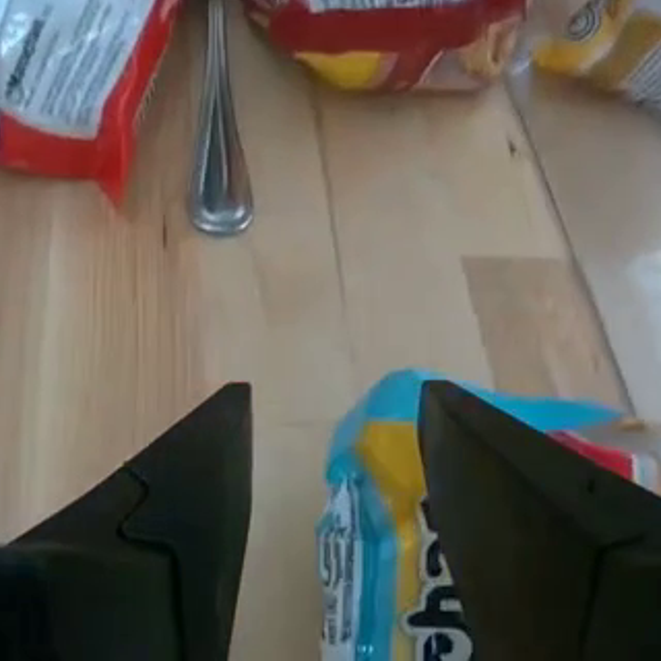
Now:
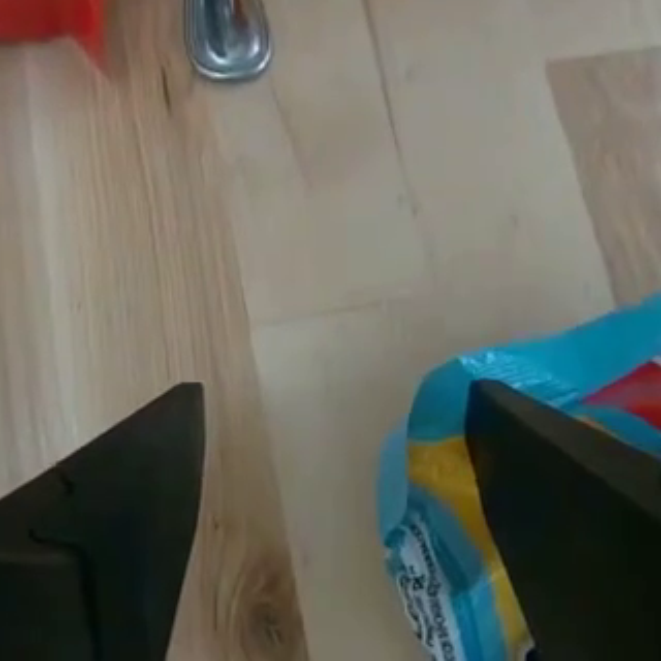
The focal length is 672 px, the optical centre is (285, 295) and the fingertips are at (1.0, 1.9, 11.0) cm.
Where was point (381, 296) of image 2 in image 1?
[316, 419]
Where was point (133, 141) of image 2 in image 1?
[132, 267]
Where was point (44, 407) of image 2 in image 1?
[18, 470]
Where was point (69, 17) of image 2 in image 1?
[99, 167]
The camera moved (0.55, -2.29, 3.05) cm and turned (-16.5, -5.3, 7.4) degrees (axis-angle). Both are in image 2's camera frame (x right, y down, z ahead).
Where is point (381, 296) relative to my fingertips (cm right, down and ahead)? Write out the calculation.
Match in image 1: (316, 419)
Lens distortion: small
Corrected for the turn = (316, 419) rotated by (16.5, 5.3, -7.4) degrees = (382, 215)
Shift in y = 215 - 296 = -81 px
Pixels from centre = 215 - 295 = -80 px
Depth = (focal length * move down - pixels from centre * move ahead) / shift = (672 * (-2.29) - (-80) * 3.05) / (-81) = (-1538.88 - (-244)) / (-81) = -1294.88 / (-81) = 16.0 cm
Right of the camera = (x - centre x) * depth / focal length = (381 - 285) * 16.0 / 672 = 2.3 cm
Down from the camera = (y - centre y) * depth / focal length = (296 - 295) * 16.0 / 672 = 0.0 cm
From the fingertips = (right, down, depth) - fingertips = (2.3, 0.0, 16.0) - (1.0, 1.9, 11.0) = (1.3, -1.9, 5.0) cm
Would closing now pinch that exact spot? no
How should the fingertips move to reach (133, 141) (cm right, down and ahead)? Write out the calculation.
Match in image 1: (132, 267)
Lens distortion: small
Corrected for the turn = (132, 267) rotated by (16.5, 5.3, -7.4) degrees = (175, 85)
Shift in y = 85 - 141 = -56 px
Pixels from centre = 85 - 295 = -210 px
Depth = (focal length * move down - pixels from centre * move ahead) / shift = (672 * (-2.29) - (-210) * 3.05) / (-56) = (-1538.88 - (-640.5)) / (-56) = -898.38 / (-56) = 16.0 cm
Right of the camera = (x - centre x) * depth / focal length = (133 - 285) * 16.0 / 672 = -3.6 cm
Down from the camera = (y - centre y) * depth / focal length = (141 - 295) * 16.0 / 672 = -3.7 cm
From the fingertips = (right, down, depth) - fingertips = (-3.6, -3.7, 16.0) - (1.0, 1.9, 11.0) = (-4.6, -5.6, 5.0) cm
Would closing now pinch that exact spot? no
